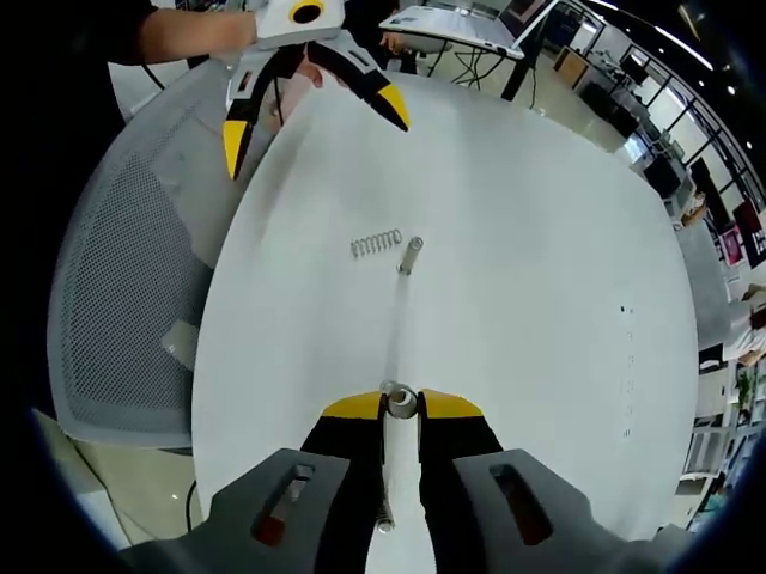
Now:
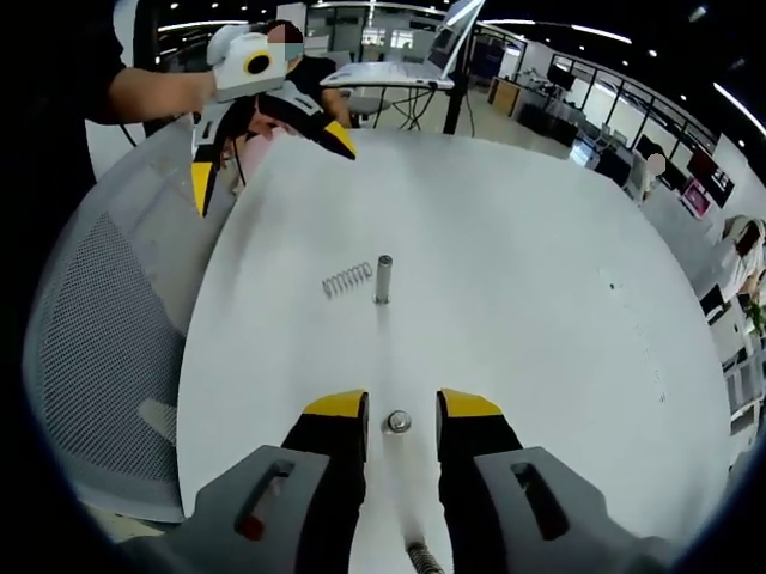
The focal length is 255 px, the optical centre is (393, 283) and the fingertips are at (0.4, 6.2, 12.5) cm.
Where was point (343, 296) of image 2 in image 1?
[369, 258]
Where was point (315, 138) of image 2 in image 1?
[367, 98]
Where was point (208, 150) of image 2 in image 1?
[244, 105]
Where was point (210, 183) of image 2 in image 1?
[243, 143]
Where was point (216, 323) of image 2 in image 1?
[241, 270]
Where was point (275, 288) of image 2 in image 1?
[304, 242]
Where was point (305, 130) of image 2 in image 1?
[357, 88]
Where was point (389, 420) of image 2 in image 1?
[390, 391]
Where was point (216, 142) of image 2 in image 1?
[253, 97]
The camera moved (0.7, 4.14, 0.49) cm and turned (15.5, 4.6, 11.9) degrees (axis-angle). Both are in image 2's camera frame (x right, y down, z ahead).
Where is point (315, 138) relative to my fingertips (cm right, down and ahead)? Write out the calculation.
Match in image 1: (367, 98)
Lens distortion: too large to triangulate
Depth by eye ≈ 22.1 cm
Right of the camera ≈ -8.0 cm
Down from the camera ≈ -14.8 cm
From the fingertips = (right, down, depth) - fingertips = (-8.0, -14.8, 22.1) - (0.4, 6.2, 12.5) = (-8.4, -21.0, 9.6) cm
Is that point where the fingertips would close? no
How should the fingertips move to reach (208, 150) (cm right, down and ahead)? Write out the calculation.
Match in image 1: (244, 105)
Lens distortion: noticeable, but triangulation still works here
Without the rotation = (244, 105) rotated by (-15.5, -4.6, -11.9) degrees = (211, 219)
Shift in y = 219 - 150 = 69 px
Pixels from centre = 219 - 283 = -64 px
Depth = (focal length × move down - pixels from centre × move ahead) / shift = (255 × 4.14 - (-64) × 0.49) / 69 = (1055.7 - (-31.36)) / 69 = 1087.06 / 69 = 15.8 cm
Right of the camera ≈ -16.4 cm
Down from the camera ≈ -11.8 cm
From the fingertips = (right, down, depth) - fingertips = (-16.4, -11.8, 15.8) - (0.4, 6.2, 12.5) = (-16.8, -18.0, 3.3) cm
Is that point where the fingertips would close? no
